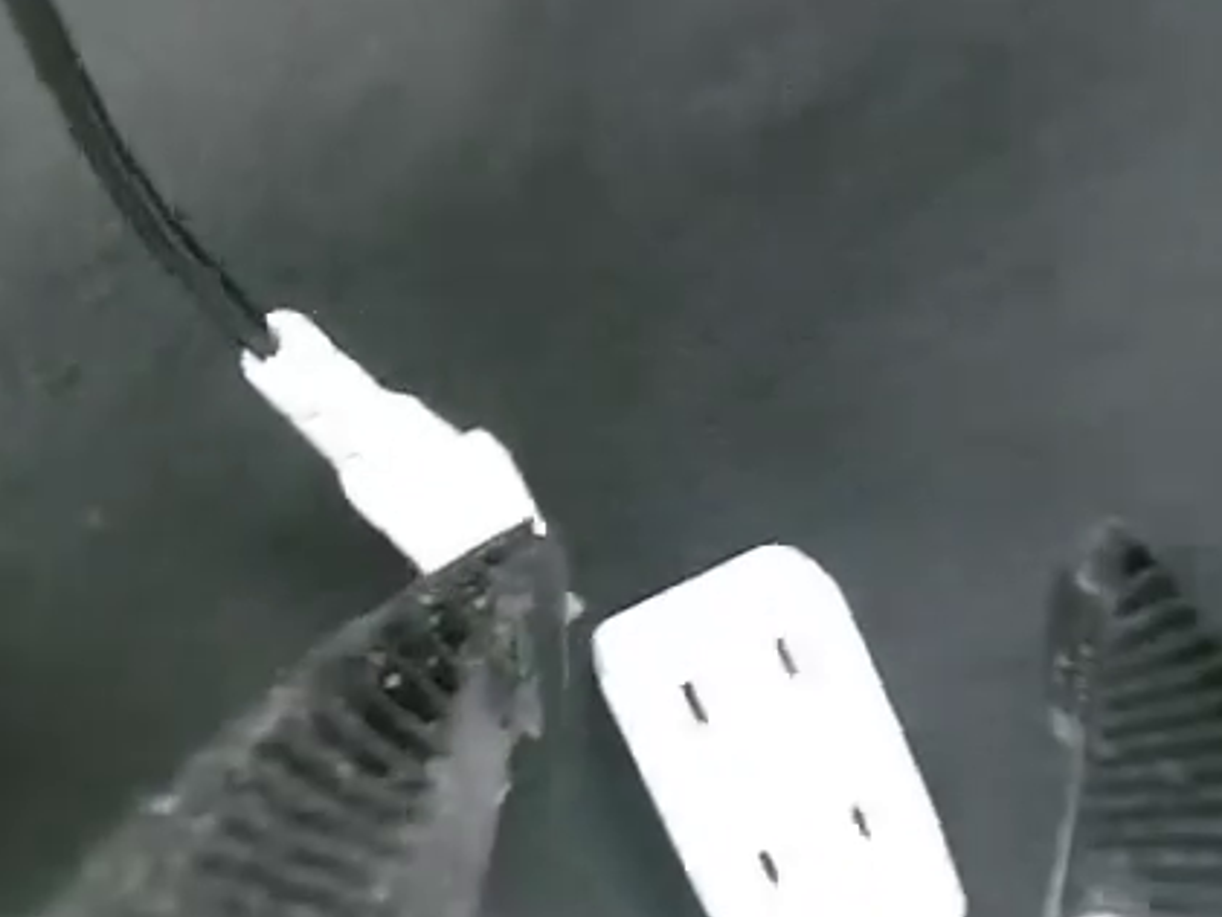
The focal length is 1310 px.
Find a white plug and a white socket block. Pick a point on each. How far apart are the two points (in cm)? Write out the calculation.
White plug: at (396, 451), depth ≈ 16.0 cm
White socket block: at (776, 773), depth ≈ 16.8 cm
Offset across the image ≈ 6.3 cm
Depth offset = 16.8 - 16.0 = 0.8 cm
Straight-line distance = √(offset across the image² + depth offset²) = √(6.3² + 0.8²) = 6.4 cm
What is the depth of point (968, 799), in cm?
17.6
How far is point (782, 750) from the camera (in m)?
0.168
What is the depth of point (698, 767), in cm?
16.7
